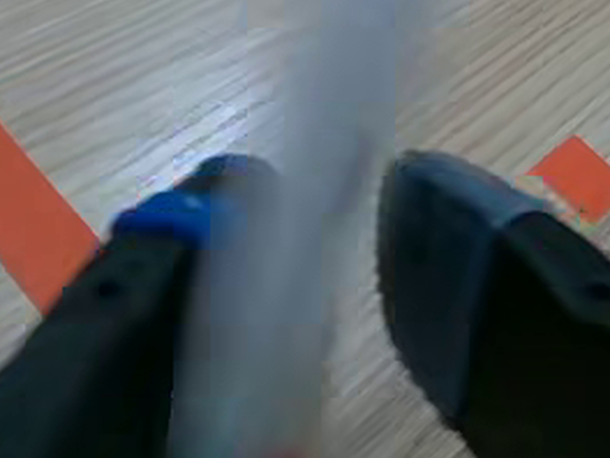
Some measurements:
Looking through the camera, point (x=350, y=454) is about 18.1 cm away.
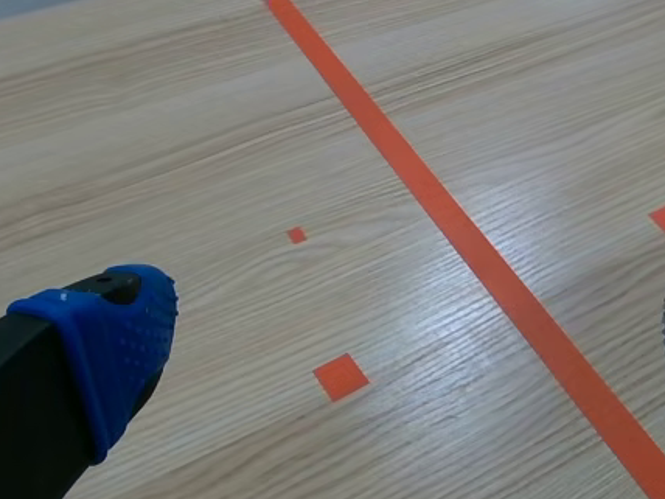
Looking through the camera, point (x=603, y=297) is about 31.5 cm away.
